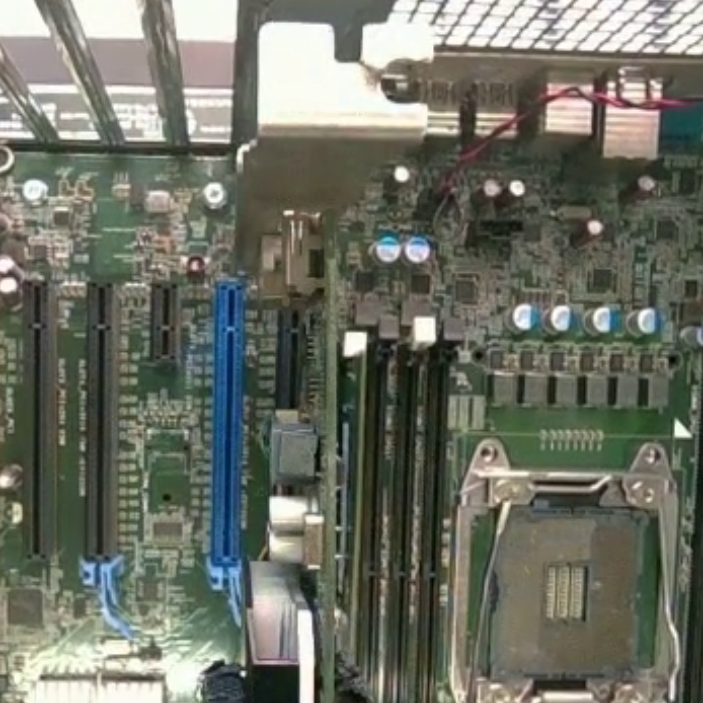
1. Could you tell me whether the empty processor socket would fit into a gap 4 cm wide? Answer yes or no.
No
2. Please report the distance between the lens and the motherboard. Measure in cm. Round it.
27 cm
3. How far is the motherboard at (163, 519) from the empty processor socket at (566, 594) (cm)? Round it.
14 cm
